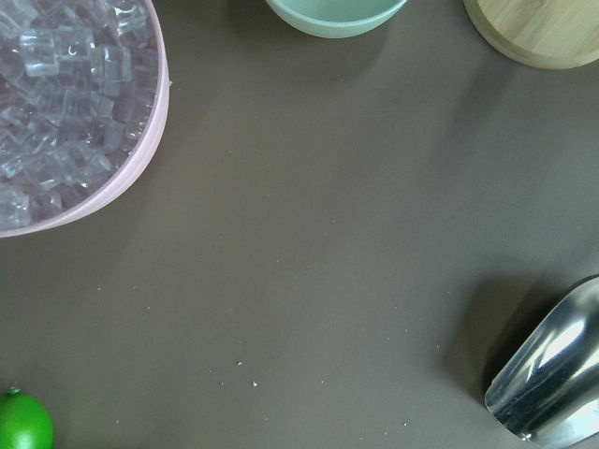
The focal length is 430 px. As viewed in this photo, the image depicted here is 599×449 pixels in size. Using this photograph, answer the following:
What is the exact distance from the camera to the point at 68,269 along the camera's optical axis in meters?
0.34

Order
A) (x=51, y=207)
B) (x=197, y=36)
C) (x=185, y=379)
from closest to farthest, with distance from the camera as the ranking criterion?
1. (x=51, y=207)
2. (x=185, y=379)
3. (x=197, y=36)

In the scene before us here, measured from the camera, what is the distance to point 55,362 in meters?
0.34

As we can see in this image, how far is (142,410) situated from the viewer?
333 mm

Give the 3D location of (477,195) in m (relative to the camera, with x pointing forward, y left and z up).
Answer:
(0.350, -0.143, 0.022)

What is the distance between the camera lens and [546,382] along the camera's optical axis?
327 millimetres

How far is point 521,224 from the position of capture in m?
0.35

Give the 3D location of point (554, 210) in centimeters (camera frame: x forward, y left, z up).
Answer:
(35.0, -20.6, 1.0)

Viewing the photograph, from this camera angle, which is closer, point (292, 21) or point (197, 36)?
point (292, 21)

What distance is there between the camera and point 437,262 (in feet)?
1.13

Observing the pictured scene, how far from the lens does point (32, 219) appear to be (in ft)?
0.89

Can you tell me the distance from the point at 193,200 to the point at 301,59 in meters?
0.15

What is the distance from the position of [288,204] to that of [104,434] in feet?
0.74

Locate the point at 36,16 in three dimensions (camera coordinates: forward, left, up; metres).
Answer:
(0.295, 0.181, 0.142)

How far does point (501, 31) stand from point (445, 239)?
6.93 inches

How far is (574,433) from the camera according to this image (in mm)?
328

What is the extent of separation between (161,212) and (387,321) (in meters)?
0.20

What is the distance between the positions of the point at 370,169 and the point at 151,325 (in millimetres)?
213

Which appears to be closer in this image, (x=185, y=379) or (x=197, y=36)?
(x=185, y=379)

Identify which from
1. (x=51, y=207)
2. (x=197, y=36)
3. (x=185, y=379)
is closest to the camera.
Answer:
(x=51, y=207)

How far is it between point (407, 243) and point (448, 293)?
51 millimetres

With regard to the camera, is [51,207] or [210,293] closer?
[51,207]

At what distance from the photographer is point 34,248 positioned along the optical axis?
34.3 cm
